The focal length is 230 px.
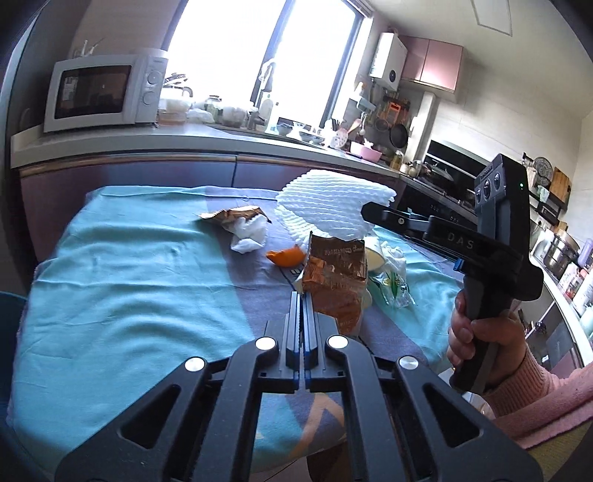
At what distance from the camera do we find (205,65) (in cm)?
91.8

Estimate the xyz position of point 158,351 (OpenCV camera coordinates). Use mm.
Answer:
(-111, 88, 139)

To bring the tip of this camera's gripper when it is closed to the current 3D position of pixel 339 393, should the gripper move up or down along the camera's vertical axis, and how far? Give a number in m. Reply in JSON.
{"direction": "down", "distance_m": 0.091}

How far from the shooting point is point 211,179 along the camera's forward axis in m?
0.671

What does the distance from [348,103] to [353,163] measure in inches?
33.61

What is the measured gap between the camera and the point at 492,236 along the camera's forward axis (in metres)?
0.150

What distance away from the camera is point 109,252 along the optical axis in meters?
0.202

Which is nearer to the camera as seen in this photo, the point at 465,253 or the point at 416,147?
the point at 465,253

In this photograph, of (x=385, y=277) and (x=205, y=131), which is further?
(x=205, y=131)

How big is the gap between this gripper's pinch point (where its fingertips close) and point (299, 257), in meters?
0.166

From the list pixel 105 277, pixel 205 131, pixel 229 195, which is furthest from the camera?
pixel 205 131

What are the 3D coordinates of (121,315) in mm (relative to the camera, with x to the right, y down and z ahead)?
(-156, 66, 147)

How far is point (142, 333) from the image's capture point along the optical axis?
0.474ft

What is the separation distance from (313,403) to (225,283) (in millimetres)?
151

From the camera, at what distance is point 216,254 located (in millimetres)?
273

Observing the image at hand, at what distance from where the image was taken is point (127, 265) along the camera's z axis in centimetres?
20.0

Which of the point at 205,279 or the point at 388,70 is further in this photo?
the point at 388,70

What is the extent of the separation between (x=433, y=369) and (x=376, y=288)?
139 millimetres

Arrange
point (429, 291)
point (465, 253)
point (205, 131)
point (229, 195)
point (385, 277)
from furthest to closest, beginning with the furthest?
point (205, 131)
point (229, 195)
point (429, 291)
point (385, 277)
point (465, 253)

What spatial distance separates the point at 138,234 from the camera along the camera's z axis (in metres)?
0.246

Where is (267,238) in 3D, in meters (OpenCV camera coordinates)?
(-0.049, -0.003, 0.345)

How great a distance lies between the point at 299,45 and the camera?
3.917 feet

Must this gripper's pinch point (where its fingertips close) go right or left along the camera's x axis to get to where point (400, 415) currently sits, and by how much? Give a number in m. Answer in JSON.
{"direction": "right", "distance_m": 0.032}

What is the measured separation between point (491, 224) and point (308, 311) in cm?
18.6

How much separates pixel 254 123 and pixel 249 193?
87.9 cm

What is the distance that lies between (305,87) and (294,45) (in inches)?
14.30

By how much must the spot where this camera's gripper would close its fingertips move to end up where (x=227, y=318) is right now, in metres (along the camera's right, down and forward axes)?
(-0.067, 0.038, 0.064)
